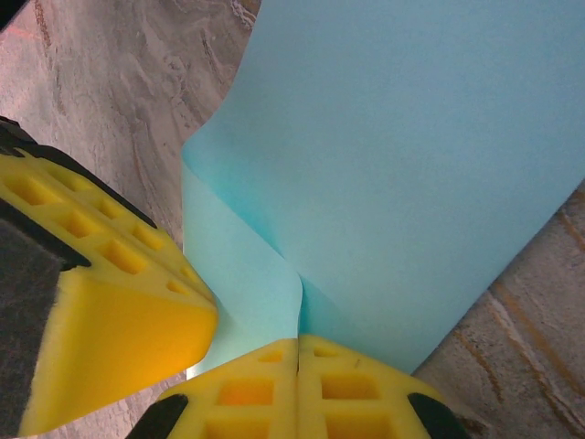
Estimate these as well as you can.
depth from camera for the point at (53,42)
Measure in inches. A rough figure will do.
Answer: ~8 in.
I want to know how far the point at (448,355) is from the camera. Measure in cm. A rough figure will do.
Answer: ~8 cm.
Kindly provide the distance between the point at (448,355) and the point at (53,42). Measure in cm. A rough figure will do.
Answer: ~26 cm.
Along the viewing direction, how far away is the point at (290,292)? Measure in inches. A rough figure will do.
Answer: ~4 in.
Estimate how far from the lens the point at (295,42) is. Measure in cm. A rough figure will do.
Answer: ~11 cm.
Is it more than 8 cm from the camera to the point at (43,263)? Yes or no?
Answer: No.
